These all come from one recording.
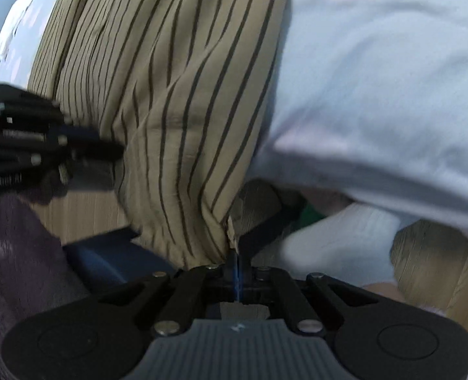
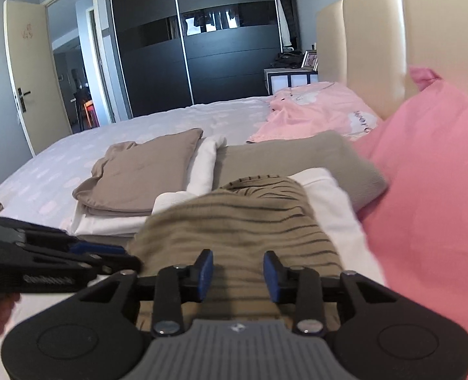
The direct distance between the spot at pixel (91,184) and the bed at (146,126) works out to 87.0 cm.
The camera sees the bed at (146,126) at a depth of 115.8 cm.
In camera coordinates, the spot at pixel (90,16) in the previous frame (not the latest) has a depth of 20.2 cm.
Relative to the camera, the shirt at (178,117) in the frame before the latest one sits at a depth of 15.1 cm.
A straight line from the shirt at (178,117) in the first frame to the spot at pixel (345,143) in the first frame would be 10.7 cm long.
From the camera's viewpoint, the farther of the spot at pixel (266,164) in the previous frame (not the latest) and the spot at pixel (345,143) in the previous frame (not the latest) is the spot at pixel (266,164) in the previous frame (not the latest).
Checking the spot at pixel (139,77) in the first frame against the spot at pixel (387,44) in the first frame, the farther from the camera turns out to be the spot at pixel (139,77) in the first frame.
